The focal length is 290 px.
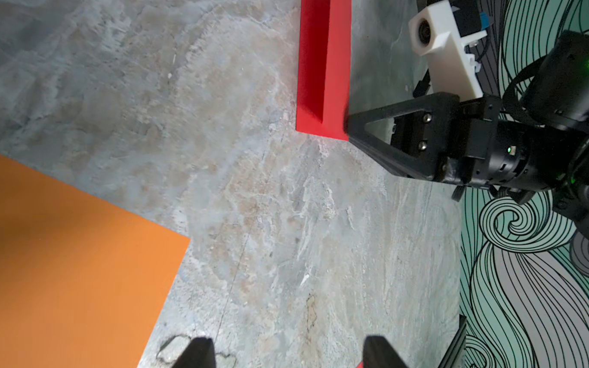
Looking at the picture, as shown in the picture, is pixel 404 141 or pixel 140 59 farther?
pixel 404 141

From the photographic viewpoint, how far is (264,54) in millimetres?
197

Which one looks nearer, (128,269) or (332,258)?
(128,269)

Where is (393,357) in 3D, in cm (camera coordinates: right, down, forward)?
(2.8, 4.6, 8.2)

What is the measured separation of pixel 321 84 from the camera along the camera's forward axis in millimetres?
241

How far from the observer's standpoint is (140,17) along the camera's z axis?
13.8 centimetres

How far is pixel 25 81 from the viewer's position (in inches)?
4.23

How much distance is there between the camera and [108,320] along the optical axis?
13.0 cm

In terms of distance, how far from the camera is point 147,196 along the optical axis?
0.14m

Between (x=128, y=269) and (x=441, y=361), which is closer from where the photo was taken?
(x=128, y=269)

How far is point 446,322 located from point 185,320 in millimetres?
582

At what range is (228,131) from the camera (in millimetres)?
177

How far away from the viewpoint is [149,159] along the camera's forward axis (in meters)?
0.14

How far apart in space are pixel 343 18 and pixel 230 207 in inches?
6.86

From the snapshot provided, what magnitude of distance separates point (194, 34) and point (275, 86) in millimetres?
63

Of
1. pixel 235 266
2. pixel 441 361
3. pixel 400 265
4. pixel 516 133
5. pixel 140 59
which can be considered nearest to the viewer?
pixel 140 59

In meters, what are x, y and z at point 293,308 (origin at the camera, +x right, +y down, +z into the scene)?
(-0.001, 0.091, 0.226)

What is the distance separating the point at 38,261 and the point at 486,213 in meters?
0.77

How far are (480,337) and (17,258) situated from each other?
866 mm

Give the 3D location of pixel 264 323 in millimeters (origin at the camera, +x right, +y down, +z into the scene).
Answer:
(-21, 93, 204)

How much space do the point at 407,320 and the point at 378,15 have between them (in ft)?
1.23

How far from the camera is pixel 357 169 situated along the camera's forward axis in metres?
0.29

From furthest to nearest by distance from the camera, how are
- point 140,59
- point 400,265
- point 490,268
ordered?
point 490,268, point 400,265, point 140,59
